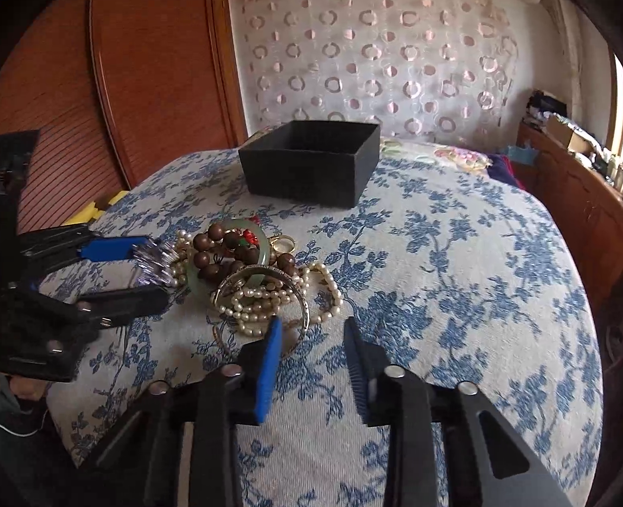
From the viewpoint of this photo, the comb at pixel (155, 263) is 12.5 centimetres away.
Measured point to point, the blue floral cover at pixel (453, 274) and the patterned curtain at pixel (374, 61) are 204.2 centimetres apart.
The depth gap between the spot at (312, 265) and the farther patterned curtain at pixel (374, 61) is 127.7 centimetres.
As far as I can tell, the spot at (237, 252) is 17.7 centimetres from the camera.
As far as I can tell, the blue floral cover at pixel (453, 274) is 16.7 centimetres from the camera.
